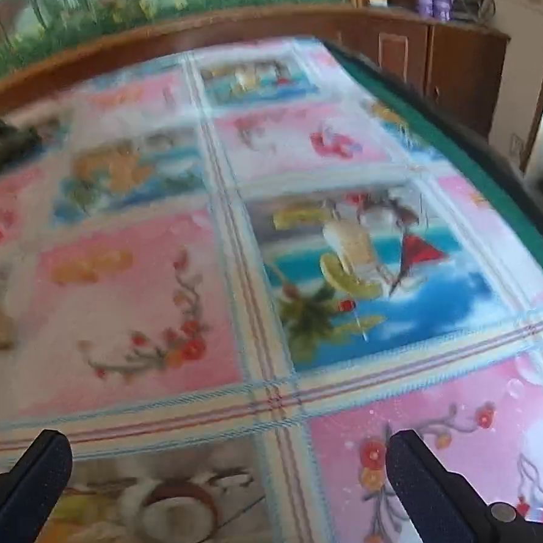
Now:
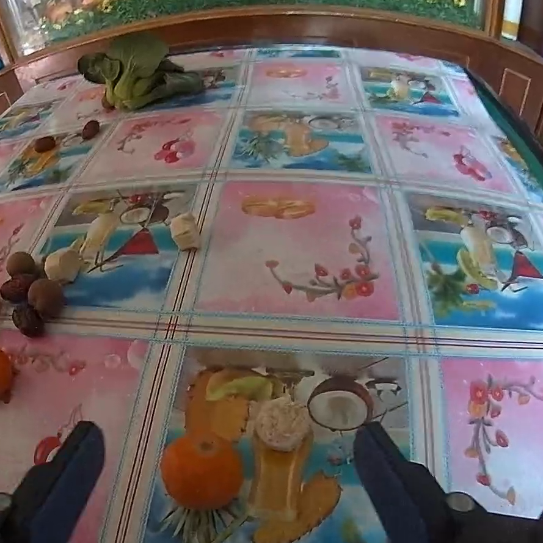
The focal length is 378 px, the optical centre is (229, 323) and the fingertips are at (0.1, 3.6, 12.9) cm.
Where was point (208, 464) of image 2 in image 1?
out of view
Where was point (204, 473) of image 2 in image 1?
out of view
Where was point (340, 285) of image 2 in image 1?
[162, 353]
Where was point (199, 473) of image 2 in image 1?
out of view
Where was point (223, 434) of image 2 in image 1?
out of view
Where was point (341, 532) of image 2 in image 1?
out of view
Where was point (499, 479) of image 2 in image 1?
out of view
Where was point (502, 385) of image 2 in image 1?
[407, 430]
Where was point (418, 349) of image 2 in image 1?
[273, 416]
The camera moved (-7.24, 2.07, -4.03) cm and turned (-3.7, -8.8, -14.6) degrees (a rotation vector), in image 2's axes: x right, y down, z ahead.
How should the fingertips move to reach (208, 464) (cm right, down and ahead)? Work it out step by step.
Same point in image 1: out of view, so can't triangulate
Depth by eye ≈ 14.2 cm
Right of the camera ≈ -0.8 cm
Down from the camera ≈ 5.6 cm
From the fingertips = (right, down, depth) - fingertips = (-0.8, 5.6, 14.2) - (0.1, 3.6, 12.9) = (-0.9, 2.0, 1.3) cm
Between the fingers? no
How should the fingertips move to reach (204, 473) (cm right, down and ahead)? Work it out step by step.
Same point in image 1: out of view, so can't triangulate
Depth by eye ≈ 14.0 cm
Right of the camera ≈ -1.0 cm
Down from the camera ≈ 5.9 cm
From the fingertips = (right, down, depth) - fingertips = (-1.0, 5.9, 14.0) - (0.1, 3.6, 12.9) = (-1.1, 2.3, 1.1) cm
Between the fingers? no
